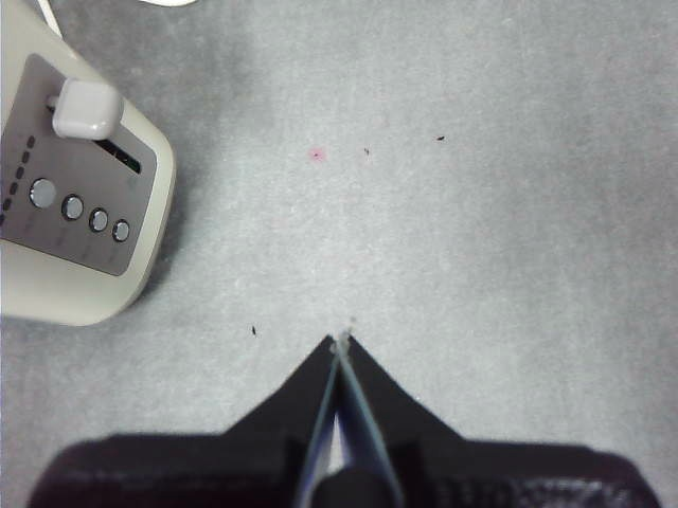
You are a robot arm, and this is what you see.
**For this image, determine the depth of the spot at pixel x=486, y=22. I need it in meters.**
Looks like 0.352 m.

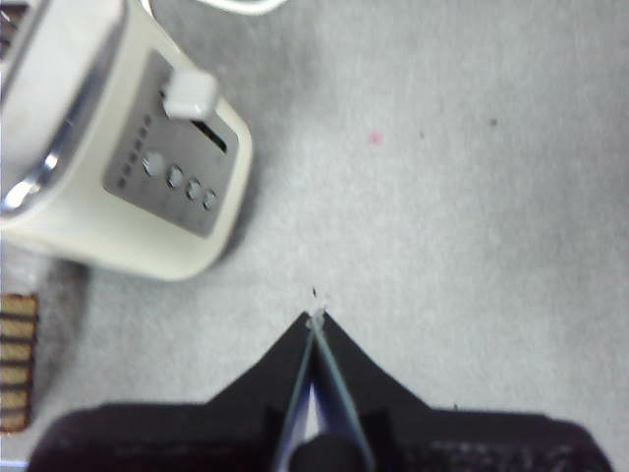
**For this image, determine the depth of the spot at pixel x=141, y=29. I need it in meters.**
Looks like 0.233 m.

